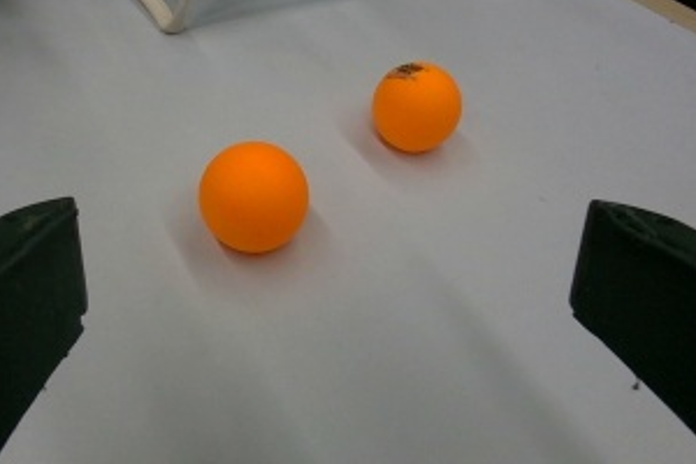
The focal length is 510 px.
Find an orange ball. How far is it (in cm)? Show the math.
Pixel: (254, 182)
Edge pixels: (254, 142), (254, 251)
Size in the image = 251 − 142 = 109 px
Real size ≈ 3.8 cm
Distance from the camera = focal length × real size / size in the image = 510 × 3.8 / 109 = 17.8 cm
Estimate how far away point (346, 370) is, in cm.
16.5
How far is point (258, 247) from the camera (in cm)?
17.8
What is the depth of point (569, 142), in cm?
25.5
